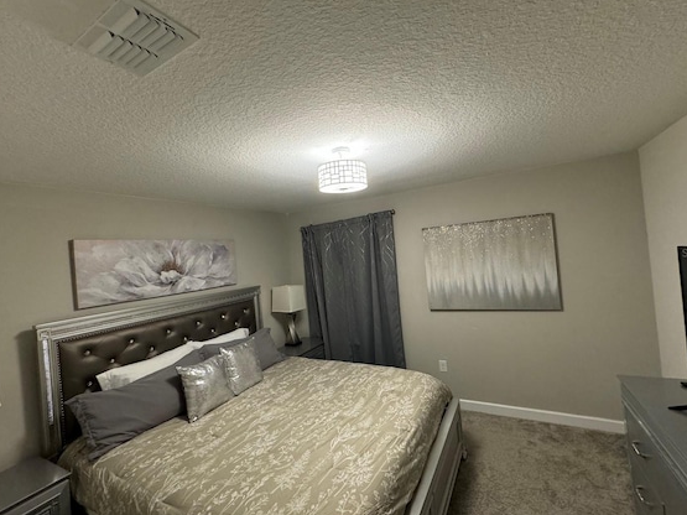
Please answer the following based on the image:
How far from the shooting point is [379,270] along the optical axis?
136 inches

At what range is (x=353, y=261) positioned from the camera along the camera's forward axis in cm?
358

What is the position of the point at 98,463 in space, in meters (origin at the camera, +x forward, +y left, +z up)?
(1.60, 1.29, -1.08)

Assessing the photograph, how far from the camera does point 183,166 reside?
1912mm

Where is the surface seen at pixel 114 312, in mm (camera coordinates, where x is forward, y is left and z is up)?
(2189, 1652, -394)

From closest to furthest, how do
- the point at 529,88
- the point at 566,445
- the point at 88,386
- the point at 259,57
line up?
the point at 259,57, the point at 529,88, the point at 88,386, the point at 566,445

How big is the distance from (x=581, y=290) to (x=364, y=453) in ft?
7.66

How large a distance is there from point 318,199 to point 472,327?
6.73ft

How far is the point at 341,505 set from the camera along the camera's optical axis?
1.22 meters

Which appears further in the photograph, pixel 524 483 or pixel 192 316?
pixel 192 316

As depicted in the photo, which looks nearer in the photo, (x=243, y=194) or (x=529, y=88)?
(x=529, y=88)

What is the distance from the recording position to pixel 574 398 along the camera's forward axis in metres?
2.76

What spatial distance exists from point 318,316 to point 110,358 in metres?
2.16

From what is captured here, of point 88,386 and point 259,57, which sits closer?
point 259,57

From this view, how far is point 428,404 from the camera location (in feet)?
6.72

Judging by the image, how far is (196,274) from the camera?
2867 mm

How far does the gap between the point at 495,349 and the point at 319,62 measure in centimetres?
294

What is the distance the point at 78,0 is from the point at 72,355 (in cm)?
208

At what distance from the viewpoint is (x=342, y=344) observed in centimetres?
371

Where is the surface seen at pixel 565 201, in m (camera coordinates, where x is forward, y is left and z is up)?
(2.71, -1.87, 0.48)

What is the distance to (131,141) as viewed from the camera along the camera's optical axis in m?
1.48

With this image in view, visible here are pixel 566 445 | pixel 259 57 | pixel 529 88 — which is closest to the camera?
pixel 259 57

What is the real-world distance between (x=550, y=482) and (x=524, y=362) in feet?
3.23
